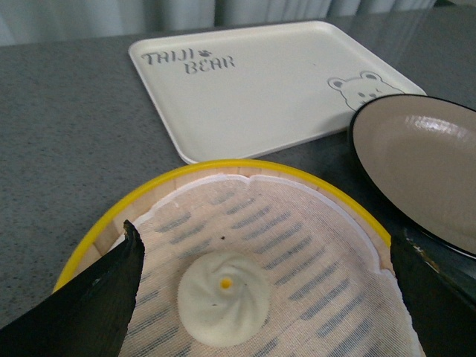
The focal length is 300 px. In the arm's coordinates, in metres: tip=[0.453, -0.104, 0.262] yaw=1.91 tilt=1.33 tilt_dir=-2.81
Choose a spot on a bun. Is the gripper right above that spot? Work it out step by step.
Bun: at (224, 297)
Where the gripper would land: (244, 344)
Gap right in the picture ≈ -0.013 m
Gap up in the picture ≈ 0.020 m
Picture right, in the arm's axes = (cos(yaw), sin(yaw)) = (cos(1.91), sin(1.91)) = (-0.333, 0.943)
Picture up, in the arm's axes = (-sin(yaw), cos(yaw)) = (-0.943, -0.333)
Move = gap right * picture right + gap up * picture up = -0.013 * (-0.333, 0.943) + 0.020 * (-0.943, -0.333) = (-0.015, -0.019) m
New position = tip + move = (0.453, -0.104) + (-0.015, -0.019) = (0.438, -0.123) m
Length of the move = sqrt((-0.015)^2 + (-0.019)^2) = 0.024 m
Lined up (within 0.02 m)? 0.024 >= 0.02, so no
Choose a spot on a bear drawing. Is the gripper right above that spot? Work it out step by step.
Bear drawing: at (365, 88)
Where the gripper would land: (244, 344)
Gap right in the picture ≈ 0.188 m
Gap up in the picture ≈ 0.360 m
Picture right, in the arm's axes = (cos(yaw), sin(yaw)) = (cos(1.91), sin(1.91)) = (-0.333, 0.943)
Picture up, in the arm's axes = (-sin(yaw), cos(yaw)) = (-0.943, -0.333)
Move = gap right * picture right + gap up * picture up = 0.188 * (-0.333, 0.943) + 0.360 * (-0.943, -0.333) = (-0.402, 0.057) m
New position = tip + move = (0.453, -0.104) + (-0.402, 0.057) = (0.051, -0.047) m
Length of the move = sqrt((-0.402)^2 + 0.057^2) = 0.406 m
Lined up (within 0.02 m)? 0.406 >= 0.02, so no
